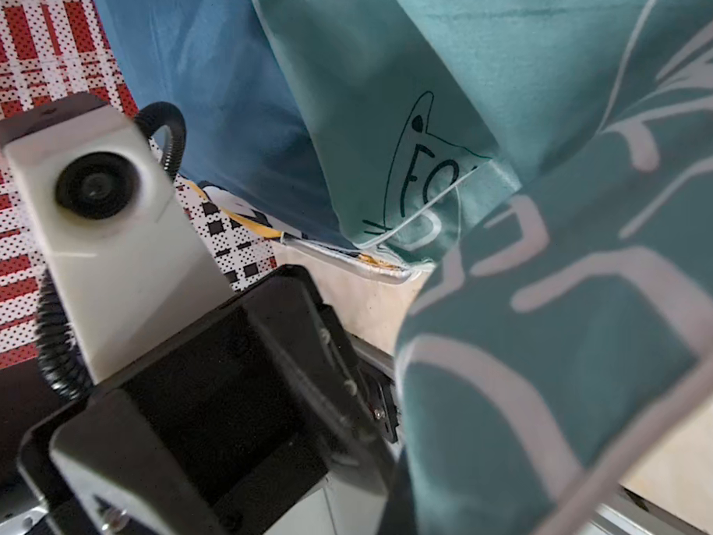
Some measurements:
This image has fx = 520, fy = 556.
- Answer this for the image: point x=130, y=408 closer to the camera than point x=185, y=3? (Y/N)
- Y
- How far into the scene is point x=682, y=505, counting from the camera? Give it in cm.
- 24 cm
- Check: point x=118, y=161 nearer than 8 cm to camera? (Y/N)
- N
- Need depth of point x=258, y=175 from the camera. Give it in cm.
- 37 cm
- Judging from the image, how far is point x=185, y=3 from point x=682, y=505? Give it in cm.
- 38 cm
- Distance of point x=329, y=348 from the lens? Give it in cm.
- 17 cm
